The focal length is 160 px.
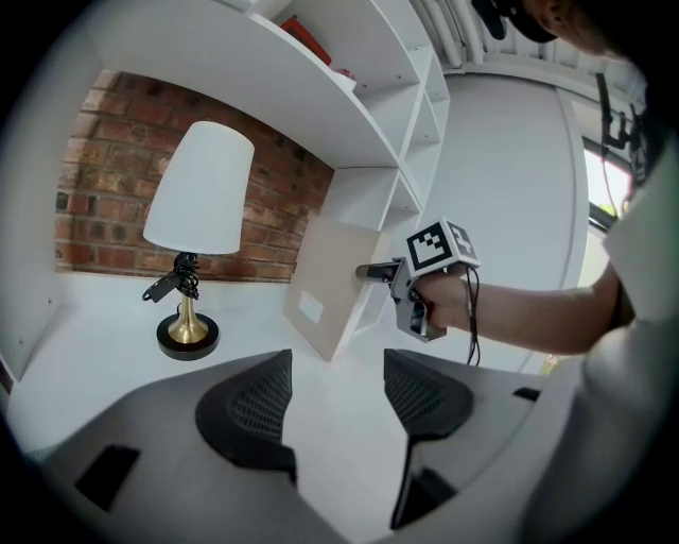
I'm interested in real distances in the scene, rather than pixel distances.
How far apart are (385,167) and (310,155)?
0.27 metres

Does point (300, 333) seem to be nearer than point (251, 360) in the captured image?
No

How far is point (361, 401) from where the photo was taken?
0.917 ft

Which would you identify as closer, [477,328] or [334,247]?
[477,328]

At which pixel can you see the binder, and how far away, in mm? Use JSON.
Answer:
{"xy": [325, 286], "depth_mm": 382}

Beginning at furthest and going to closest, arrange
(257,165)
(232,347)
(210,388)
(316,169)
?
(316,169) > (257,165) > (232,347) > (210,388)

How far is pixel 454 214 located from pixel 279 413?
103.6 cm

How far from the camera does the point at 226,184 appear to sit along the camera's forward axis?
0.17m

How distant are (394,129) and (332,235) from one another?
0.34 metres

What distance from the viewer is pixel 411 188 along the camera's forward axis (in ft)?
1.41

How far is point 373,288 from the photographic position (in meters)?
0.66

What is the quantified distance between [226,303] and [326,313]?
0.28 metres

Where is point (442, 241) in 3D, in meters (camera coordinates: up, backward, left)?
(0.037, -0.174, -0.127)

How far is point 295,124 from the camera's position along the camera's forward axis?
0.28m

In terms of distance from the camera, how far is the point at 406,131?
1.017 ft

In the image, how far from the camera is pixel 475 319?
15.8cm

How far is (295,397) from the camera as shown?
0.24 m

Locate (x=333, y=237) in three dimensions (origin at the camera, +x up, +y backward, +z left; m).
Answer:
(0.082, -0.376, 0.012)

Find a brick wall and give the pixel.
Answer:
(97, 158)
